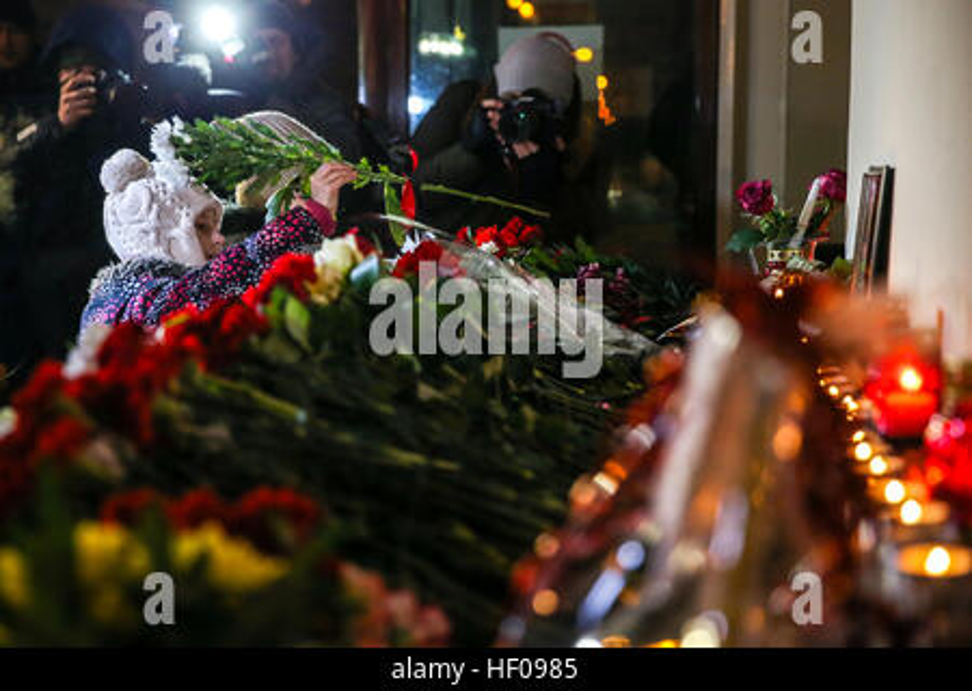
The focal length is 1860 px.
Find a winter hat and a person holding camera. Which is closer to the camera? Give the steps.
Winter hat: pixel (152, 210), depth ≈ 322.8 cm
Person holding camera: pixel (508, 143), depth ≈ 468.1 cm
Compare the depths: 322.8 < 468.1
Answer: winter hat
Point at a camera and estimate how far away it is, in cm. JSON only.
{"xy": [530, 119], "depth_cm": 466.4}
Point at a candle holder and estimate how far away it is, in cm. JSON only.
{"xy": [903, 394], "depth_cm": 207.7}
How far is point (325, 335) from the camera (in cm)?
198.1
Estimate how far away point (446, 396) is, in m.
2.00
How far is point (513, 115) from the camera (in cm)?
465.0
